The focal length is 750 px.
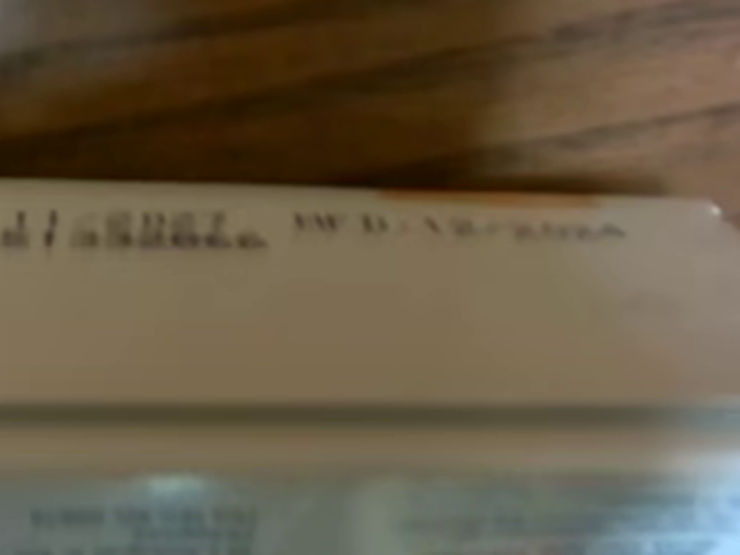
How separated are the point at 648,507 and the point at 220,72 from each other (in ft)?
0.155

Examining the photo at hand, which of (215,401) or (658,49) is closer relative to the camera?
(215,401)

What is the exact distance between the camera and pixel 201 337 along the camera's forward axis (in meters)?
0.049

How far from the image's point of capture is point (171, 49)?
0.063 metres

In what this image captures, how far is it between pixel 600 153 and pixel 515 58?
14 mm

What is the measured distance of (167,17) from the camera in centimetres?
6.2

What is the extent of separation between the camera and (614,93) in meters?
0.075

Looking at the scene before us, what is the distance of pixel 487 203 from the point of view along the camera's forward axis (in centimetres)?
7.3

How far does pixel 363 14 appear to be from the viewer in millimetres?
66

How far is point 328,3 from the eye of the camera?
0.064m

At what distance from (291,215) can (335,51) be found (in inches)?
0.59

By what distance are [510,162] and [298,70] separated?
0.023 m

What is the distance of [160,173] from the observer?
6.9 cm

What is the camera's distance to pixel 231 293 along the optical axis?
2.12 inches

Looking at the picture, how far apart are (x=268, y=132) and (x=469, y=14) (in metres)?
0.020

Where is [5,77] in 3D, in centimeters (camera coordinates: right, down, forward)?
(-3.2, -1.8, 6.1)

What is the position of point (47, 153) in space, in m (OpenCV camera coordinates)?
(-0.030, -0.012, 0.066)

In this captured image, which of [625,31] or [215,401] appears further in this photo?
[625,31]

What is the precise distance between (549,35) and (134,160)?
3.9 cm

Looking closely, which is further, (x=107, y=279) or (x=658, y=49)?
(x=658, y=49)

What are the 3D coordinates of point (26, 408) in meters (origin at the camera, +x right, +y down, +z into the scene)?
(-0.020, 0.008, 0.041)
